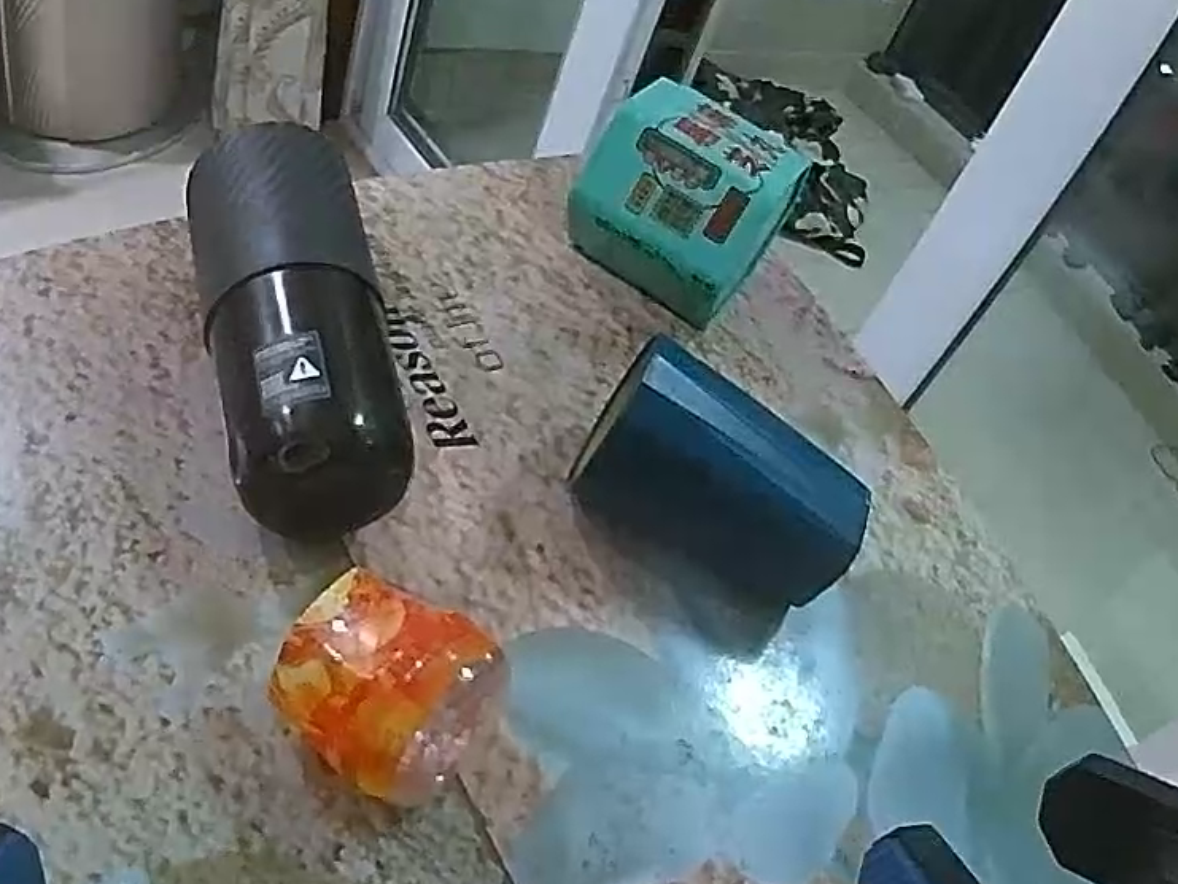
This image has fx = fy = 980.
Which is closest to the camera between the teal box at (676,204) and the black cylinder at (313,412)? Answer in a sentence. The black cylinder is nearer.
What would you say the width of the black cylinder at (313,412) is? Answer in a sentence. It measures about 6.7cm.
